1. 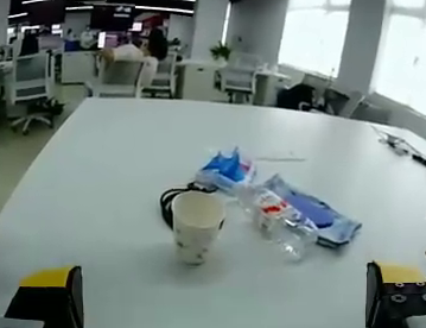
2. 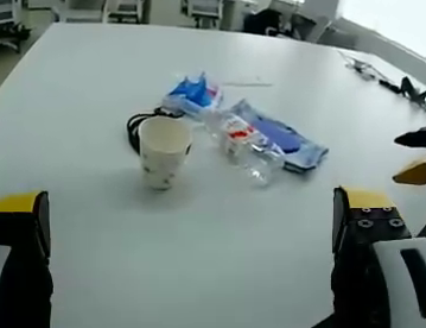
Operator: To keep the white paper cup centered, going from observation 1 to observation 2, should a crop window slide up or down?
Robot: up
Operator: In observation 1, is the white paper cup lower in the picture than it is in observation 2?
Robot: yes
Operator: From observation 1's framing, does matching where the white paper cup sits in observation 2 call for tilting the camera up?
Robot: no
